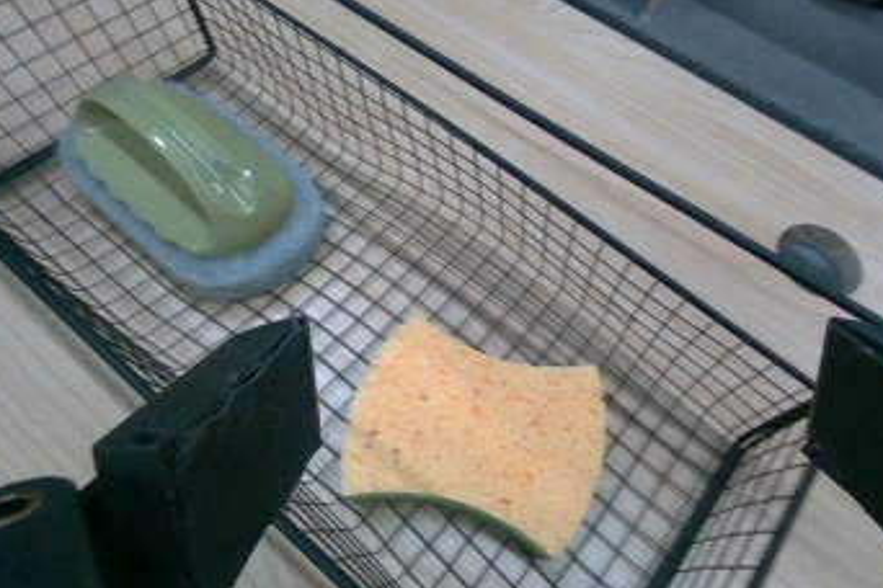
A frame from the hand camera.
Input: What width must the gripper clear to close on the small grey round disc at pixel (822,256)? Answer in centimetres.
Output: 5.0
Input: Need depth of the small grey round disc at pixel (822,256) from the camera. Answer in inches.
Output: 12.5
